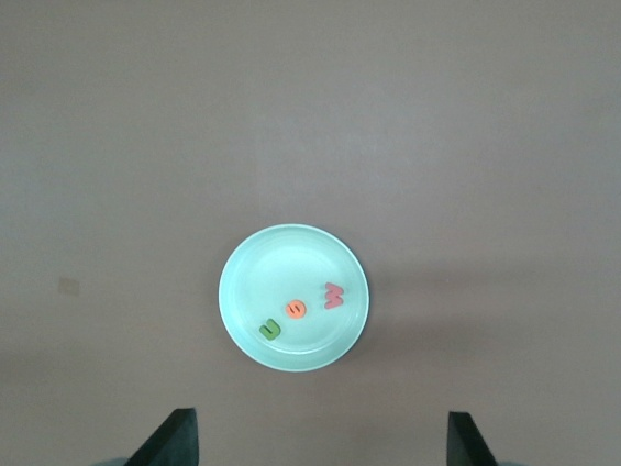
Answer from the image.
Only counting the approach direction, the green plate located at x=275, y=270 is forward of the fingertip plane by 0.42 meters.
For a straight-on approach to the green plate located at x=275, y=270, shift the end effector 0.09 meters left and 0.00 meters up.
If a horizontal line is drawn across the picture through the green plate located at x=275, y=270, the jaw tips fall below it.
